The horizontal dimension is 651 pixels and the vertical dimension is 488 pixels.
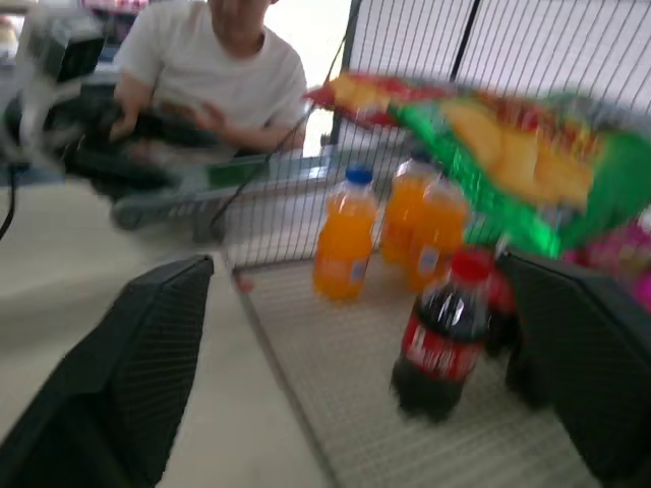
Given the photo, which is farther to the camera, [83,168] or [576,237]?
[83,168]

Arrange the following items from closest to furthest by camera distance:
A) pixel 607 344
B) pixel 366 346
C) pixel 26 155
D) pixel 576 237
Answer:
pixel 607 344, pixel 576 237, pixel 26 155, pixel 366 346

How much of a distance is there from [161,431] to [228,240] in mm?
483

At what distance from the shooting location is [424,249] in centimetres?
46.0

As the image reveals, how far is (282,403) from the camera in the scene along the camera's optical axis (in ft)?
1.110

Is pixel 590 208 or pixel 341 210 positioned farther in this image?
pixel 341 210

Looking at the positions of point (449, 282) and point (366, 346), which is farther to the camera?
point (366, 346)

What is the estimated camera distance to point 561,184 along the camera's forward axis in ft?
0.657

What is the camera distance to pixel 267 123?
40.66 inches

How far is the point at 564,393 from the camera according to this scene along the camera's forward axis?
7.5 centimetres

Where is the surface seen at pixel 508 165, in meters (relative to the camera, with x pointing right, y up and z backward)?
(0.098, 0.042, -0.211)

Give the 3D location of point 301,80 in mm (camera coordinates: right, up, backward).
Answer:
(-55, 420, -1026)

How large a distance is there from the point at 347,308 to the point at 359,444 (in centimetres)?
16.4

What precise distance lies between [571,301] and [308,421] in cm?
29.2

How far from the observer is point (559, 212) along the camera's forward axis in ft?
0.610

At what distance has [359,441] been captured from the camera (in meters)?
0.318

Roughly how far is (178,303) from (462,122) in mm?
210

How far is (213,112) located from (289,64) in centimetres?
22.4

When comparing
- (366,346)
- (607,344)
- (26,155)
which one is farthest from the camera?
(366,346)

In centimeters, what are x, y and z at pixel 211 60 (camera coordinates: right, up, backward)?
(-26.1, 42.8, -92.6)

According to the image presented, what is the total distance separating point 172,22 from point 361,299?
80.8 cm

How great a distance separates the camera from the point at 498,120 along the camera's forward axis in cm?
23.9

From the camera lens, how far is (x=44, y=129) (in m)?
0.283
